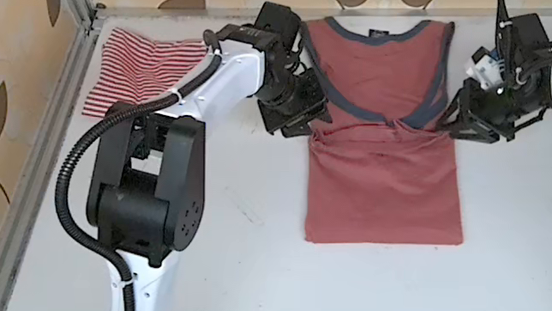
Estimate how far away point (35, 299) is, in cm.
88.3
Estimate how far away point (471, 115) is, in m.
0.90
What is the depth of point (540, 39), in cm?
86.4
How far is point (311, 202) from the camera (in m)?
0.96
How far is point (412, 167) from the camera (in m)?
1.00
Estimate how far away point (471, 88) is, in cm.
92.8
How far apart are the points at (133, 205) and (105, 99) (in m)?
0.53
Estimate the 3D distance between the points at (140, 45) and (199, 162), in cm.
62.9
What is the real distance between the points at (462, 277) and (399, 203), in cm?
13.8
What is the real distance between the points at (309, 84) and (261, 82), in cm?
16.7
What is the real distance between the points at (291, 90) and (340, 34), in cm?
33.6
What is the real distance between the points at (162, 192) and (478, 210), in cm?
55.1
